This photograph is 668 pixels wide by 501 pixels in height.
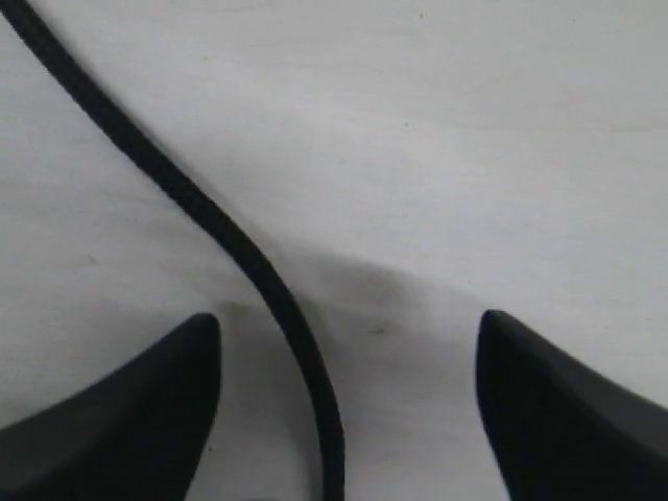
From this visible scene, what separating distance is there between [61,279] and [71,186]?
0.024 m

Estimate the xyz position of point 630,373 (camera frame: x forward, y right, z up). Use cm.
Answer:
(17.1, 9.8, -4.7)

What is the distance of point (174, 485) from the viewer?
0.305 feet

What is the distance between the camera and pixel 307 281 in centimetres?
14.8

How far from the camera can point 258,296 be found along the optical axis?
0.477 ft

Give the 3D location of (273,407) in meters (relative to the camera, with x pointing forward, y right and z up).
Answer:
(0.149, -0.017, -0.051)

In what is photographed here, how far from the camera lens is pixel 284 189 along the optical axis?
144 millimetres

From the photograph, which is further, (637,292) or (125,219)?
(637,292)

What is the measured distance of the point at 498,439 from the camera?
0.353ft

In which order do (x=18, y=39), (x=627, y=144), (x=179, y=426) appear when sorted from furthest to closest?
(x=627, y=144) → (x=18, y=39) → (x=179, y=426)

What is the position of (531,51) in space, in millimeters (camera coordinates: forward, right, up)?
(154, 59, 53)

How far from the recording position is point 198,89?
13.7 centimetres

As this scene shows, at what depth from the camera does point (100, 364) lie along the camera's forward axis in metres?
0.139

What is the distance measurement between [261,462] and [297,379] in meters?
0.026

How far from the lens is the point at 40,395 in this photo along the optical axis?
0.137 metres

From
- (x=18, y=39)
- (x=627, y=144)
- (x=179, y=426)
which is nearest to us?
(x=179, y=426)

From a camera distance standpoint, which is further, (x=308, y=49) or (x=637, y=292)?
(x=637, y=292)

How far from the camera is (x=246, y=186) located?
5.59 inches

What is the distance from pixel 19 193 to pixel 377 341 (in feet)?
0.342

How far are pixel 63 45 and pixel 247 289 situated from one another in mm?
78

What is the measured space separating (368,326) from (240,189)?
2.15 inches

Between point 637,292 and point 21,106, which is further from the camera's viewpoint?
point 637,292

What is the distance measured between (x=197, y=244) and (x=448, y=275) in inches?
2.91
